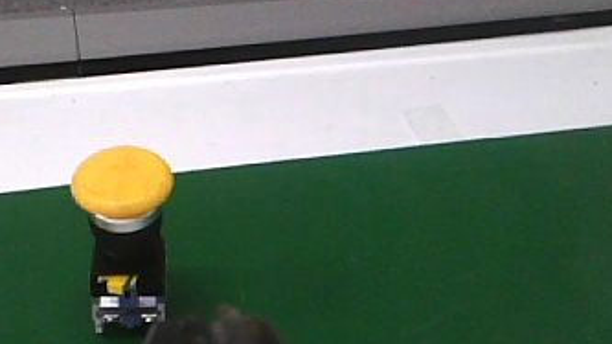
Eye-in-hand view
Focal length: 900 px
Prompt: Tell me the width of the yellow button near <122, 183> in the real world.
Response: It's about 3.8 centimeters across.

